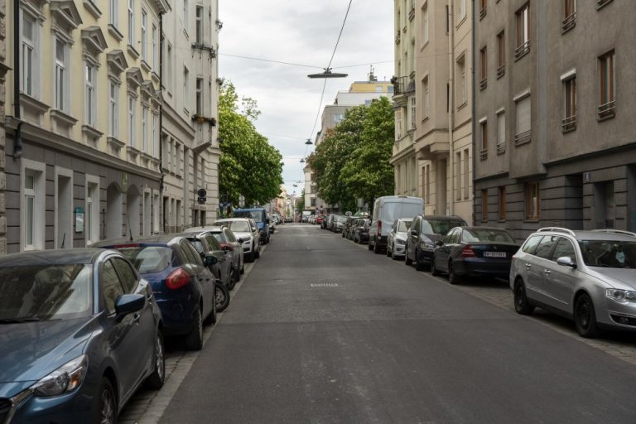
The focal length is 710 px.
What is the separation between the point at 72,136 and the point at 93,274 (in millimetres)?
13094

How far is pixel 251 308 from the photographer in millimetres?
13062

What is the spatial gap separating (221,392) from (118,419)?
1.24 m

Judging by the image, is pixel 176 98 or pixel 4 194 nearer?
pixel 4 194

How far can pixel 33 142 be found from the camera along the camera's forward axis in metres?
14.8

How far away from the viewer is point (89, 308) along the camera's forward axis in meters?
5.28

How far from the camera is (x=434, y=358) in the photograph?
8070 mm

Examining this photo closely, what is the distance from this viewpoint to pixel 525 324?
36.4 ft

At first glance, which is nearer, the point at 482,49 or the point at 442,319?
the point at 442,319

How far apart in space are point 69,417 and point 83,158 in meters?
15.5

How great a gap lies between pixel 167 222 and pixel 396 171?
2329cm

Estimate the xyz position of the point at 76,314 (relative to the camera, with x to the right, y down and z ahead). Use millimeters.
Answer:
(-1775, 752, 5191)

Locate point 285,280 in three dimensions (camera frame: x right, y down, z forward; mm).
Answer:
(-865, 1806, 18656)

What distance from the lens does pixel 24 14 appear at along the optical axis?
14.5 meters

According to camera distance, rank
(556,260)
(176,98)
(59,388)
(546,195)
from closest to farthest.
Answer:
(59,388)
(556,260)
(546,195)
(176,98)

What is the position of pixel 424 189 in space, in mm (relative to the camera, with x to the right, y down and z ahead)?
(6219, -1331, 41250)

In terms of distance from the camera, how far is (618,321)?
9102mm

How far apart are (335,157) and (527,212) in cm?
4700

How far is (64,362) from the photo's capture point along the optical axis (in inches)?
172

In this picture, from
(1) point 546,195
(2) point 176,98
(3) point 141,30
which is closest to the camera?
(1) point 546,195

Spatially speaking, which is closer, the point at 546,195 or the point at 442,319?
the point at 442,319

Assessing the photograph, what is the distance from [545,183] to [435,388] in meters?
16.5

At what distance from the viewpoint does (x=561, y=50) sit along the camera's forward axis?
20.1 metres
